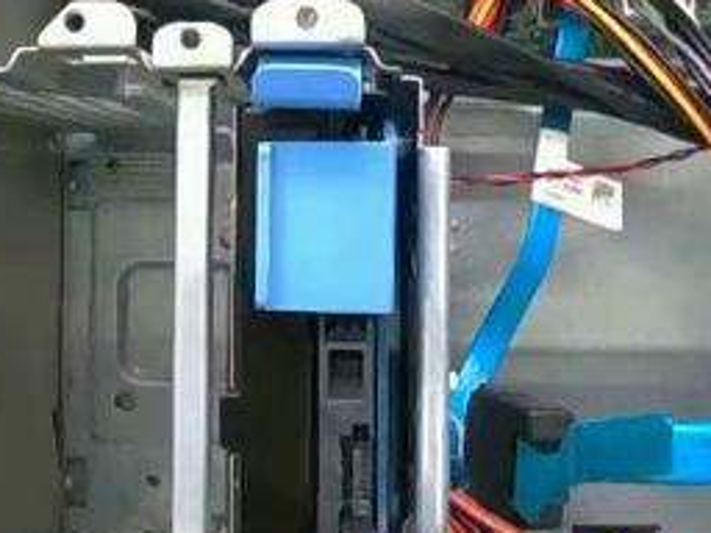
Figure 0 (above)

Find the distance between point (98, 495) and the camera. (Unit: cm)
32.8 cm
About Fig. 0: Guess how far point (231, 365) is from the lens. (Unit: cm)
17.4 cm
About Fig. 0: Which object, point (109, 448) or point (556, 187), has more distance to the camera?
point (109, 448)
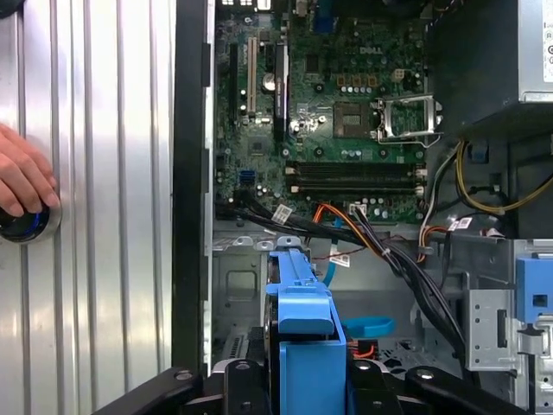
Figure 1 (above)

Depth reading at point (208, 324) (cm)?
24.3 cm
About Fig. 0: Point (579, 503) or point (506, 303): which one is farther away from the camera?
point (579, 503)
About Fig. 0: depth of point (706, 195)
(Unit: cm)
32.4 cm
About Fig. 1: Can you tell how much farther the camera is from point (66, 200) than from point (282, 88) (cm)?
8.1 cm
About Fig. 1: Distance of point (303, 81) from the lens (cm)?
40.0 cm
